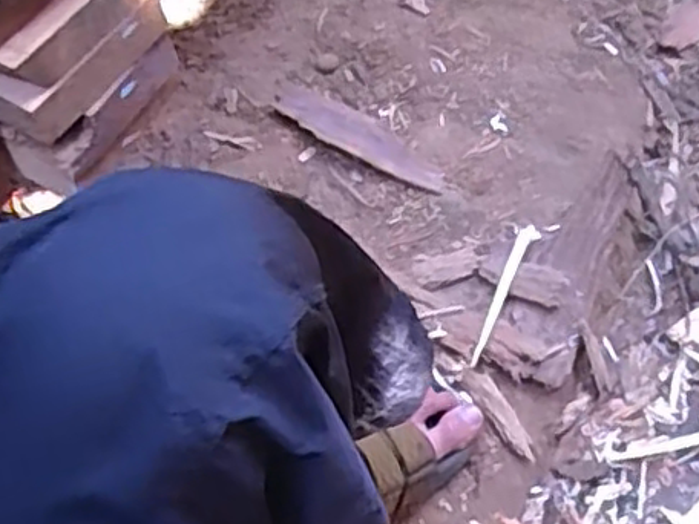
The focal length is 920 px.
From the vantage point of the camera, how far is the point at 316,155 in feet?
2.978

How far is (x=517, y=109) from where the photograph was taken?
954 mm

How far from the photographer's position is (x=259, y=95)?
94.4 cm

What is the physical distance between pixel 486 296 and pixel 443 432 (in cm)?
13.7

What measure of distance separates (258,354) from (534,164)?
0.678 m

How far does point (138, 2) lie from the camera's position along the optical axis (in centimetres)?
57.9

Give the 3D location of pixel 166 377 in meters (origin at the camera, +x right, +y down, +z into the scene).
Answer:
(-0.054, 0.034, 0.271)

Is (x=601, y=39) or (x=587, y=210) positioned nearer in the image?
(x=587, y=210)

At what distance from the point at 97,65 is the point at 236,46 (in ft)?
1.355

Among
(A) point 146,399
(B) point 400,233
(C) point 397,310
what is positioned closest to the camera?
(A) point 146,399

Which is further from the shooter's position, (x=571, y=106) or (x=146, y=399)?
(x=571, y=106)

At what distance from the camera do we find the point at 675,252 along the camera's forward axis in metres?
0.920

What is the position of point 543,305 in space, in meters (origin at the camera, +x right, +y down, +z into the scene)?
(0.171, 0.038, 0.811)

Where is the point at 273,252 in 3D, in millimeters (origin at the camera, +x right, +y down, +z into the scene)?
(-25, -3, 305)

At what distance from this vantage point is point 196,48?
95.9cm

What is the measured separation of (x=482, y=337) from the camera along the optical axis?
0.793 metres

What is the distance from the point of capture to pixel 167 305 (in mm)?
277

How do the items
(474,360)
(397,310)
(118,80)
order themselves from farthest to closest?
(474,360)
(118,80)
(397,310)

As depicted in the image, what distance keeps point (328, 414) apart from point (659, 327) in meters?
0.668

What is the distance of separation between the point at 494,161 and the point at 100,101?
17.74 inches

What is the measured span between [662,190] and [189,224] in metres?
0.764

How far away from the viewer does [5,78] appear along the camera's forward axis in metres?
0.561

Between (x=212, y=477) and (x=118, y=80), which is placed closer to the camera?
(x=212, y=477)
